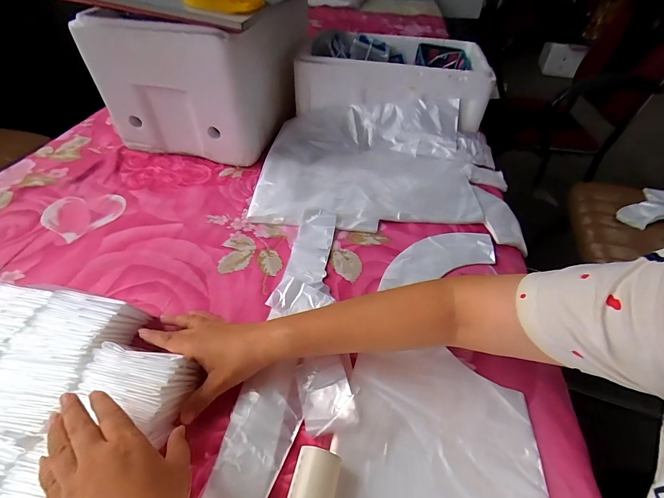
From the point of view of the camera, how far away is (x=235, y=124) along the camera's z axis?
59.2cm

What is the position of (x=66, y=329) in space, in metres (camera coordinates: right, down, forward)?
(-0.280, 0.085, 0.349)

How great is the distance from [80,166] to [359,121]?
542 millimetres

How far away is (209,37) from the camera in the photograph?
0.489m

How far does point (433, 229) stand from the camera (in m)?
0.556

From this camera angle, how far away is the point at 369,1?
224.6cm

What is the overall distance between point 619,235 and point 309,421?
0.908 metres

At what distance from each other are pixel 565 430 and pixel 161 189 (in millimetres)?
676

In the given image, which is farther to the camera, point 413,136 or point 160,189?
point 413,136

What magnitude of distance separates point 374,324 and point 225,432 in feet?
0.606

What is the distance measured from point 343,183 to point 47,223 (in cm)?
48.6

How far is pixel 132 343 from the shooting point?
1.284ft

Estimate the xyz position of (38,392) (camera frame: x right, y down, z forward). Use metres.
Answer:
(-0.272, 0.133, 0.308)

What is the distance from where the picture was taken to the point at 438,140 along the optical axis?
677 millimetres

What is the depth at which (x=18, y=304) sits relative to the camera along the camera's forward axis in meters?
0.371

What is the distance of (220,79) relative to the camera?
0.542m

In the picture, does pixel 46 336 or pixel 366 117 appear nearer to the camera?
pixel 46 336

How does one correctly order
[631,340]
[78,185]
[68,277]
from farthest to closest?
[78,185]
[68,277]
[631,340]

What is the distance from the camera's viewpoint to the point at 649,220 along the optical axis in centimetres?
83.2

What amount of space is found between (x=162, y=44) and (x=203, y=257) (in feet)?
1.100

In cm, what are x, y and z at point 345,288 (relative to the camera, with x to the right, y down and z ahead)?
(1.9, 5.6, 46.7)

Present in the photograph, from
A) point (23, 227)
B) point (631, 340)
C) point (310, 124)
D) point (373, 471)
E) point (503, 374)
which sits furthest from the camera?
point (310, 124)

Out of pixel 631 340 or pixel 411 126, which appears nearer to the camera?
pixel 631 340
